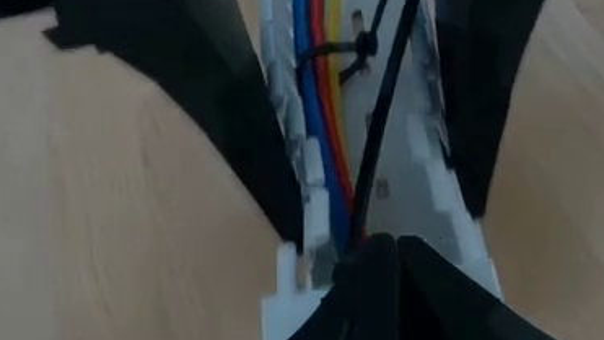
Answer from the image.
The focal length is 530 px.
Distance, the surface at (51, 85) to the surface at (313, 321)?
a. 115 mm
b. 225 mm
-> b
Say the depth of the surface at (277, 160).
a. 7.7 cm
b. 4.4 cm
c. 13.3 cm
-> c
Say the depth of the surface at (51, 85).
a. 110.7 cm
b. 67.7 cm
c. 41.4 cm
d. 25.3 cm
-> d
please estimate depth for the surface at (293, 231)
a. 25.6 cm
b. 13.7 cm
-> b
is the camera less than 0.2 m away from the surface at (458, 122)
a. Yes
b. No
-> a
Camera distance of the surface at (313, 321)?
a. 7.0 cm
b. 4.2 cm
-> a
